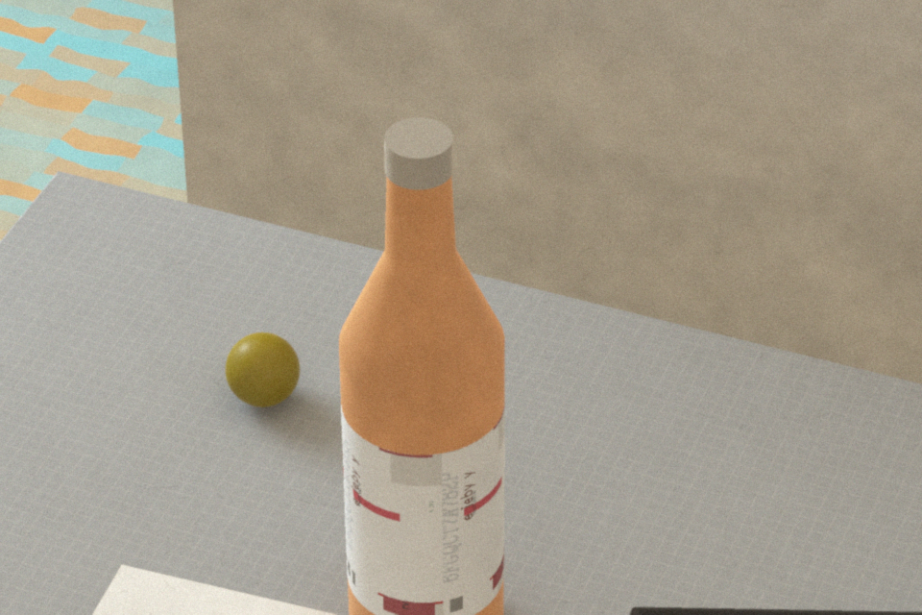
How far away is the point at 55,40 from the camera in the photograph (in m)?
3.375

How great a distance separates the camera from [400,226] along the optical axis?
4.662 feet

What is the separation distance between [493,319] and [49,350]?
379mm

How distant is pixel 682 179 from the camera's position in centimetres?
194.9

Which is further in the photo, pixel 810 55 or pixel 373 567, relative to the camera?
pixel 810 55

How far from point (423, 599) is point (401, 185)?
228 millimetres

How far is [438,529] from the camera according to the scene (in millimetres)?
1503

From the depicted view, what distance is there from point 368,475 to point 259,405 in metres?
0.232

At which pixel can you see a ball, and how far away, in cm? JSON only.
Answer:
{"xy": [262, 369], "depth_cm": 170.0}

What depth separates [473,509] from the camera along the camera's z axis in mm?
1505

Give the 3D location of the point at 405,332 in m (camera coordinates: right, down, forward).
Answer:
(-0.025, 0.011, 1.442)

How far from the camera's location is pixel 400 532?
4.937 ft

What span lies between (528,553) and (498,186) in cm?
41.9

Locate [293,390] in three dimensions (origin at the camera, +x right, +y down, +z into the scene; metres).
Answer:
(-0.089, 0.044, 1.719)

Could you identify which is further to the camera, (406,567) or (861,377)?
(861,377)

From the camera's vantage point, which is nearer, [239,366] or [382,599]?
[382,599]

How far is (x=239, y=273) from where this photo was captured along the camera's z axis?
181.6 centimetres

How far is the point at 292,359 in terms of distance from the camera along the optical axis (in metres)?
1.710
